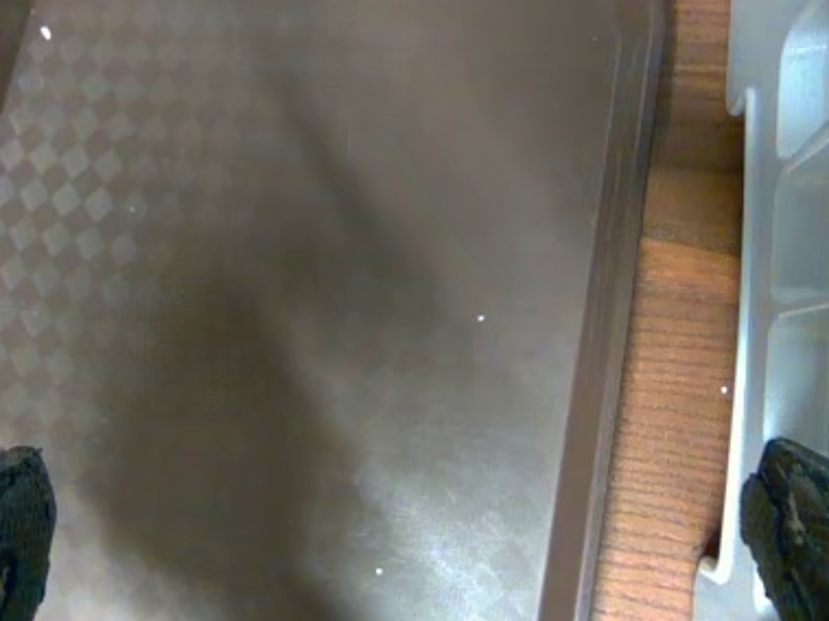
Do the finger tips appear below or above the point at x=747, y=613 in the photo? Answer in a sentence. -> In the photo, the finger tips are above the point at x=747, y=613.
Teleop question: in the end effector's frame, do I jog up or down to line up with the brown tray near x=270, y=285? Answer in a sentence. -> Shift down.
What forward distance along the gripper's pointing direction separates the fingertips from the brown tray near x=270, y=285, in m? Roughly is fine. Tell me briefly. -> Close to 0.18 metres.
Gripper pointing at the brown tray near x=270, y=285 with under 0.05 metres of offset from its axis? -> nope
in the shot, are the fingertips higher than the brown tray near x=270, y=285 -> Nope.
